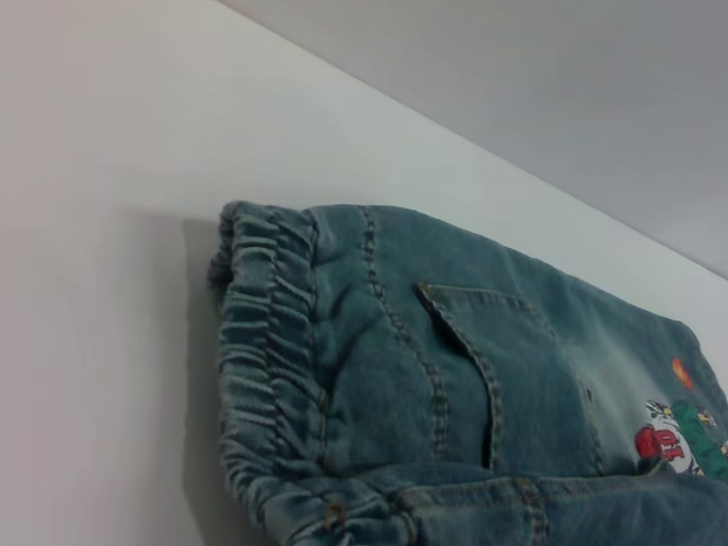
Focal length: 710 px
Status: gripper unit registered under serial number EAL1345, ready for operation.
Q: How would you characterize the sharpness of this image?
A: Somewhat soft and slightly blurry.
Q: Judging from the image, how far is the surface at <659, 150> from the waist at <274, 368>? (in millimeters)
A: Approximately 429 mm
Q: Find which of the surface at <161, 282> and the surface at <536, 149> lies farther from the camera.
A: The surface at <536, 149>
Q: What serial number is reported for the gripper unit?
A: The reported serial number is EAL1345.
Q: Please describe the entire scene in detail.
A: A blue denim garment with a gathered elastic edge and a stitched back pocket lies on a plain, pale surface. A colorful cartoon-like design in red, white, green and orange appears on the fabric toward the right. A light grey area fills the upper right corner of the view.
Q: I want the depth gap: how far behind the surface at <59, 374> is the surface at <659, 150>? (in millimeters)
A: Approximately 338 mm
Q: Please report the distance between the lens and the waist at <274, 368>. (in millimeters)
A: Approximately 240 mm
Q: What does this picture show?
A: The picture shows a blue denim garment with an elasticated waist, a pocket and a colorful decoration, resting on a pale surface.
